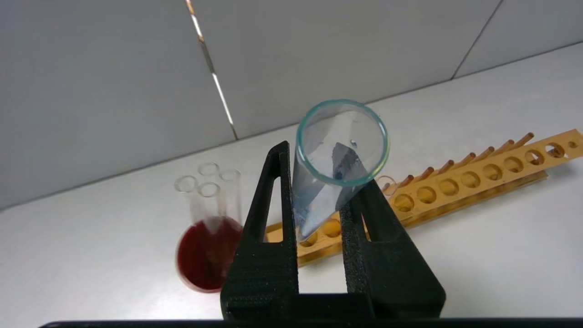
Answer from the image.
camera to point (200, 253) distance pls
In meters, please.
Somewhere near 0.360m.

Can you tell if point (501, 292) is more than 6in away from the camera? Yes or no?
Yes.

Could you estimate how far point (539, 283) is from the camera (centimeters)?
Approximately 37.2cm.

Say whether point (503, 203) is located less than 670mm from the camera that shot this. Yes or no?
Yes.

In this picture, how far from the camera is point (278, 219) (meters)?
Roughly 0.428m from the viewpoint.

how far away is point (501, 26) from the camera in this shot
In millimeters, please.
It's 447mm away.

